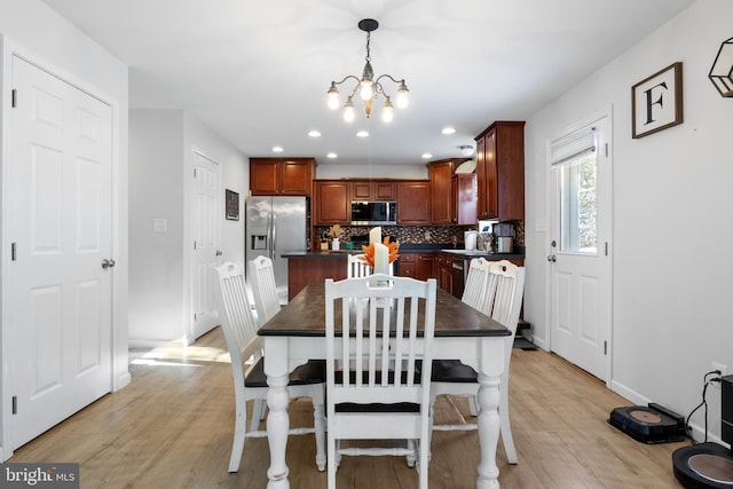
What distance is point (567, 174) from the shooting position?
148 inches

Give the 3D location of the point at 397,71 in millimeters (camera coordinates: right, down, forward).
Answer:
(243, -1337, 3225)

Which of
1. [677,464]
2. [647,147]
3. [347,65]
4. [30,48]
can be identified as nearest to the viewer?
[677,464]

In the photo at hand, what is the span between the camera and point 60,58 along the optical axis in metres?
2.45

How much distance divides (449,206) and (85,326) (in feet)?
17.5

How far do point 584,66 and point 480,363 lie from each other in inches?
104

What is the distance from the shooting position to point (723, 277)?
2.10m

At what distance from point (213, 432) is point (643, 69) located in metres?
3.46

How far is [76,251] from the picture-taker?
256cm

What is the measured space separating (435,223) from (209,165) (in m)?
3.76

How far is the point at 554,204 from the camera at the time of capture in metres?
3.89

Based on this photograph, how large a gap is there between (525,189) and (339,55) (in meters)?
2.58

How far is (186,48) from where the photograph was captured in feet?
9.37

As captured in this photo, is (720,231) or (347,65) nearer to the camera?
(720,231)

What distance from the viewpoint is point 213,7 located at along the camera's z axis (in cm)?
235

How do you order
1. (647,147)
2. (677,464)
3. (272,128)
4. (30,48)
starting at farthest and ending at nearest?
(272,128) > (647,147) > (30,48) > (677,464)

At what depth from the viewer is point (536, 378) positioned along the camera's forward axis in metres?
3.22

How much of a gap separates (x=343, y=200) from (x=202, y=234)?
2.83 m

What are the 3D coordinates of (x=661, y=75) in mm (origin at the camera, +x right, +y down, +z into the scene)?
(1780, -1023, 2518)

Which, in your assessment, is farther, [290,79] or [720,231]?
[290,79]

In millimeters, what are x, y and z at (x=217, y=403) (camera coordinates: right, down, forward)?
(-978, 1042, 2730)

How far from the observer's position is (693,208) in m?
2.29

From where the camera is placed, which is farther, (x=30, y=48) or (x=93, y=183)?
(x=93, y=183)
